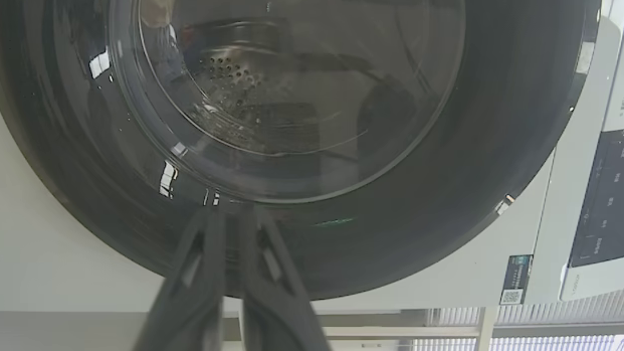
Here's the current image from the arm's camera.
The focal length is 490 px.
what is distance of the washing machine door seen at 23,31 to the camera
It's about 14.2 inches away.
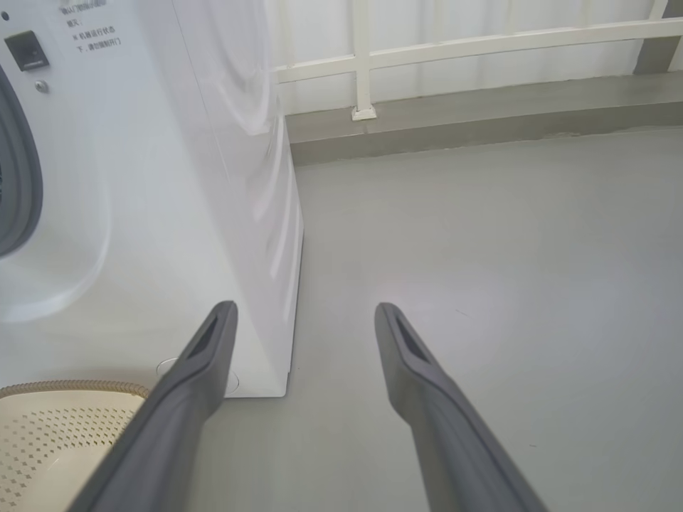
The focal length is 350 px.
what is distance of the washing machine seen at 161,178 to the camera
It's about 10.0 inches away.
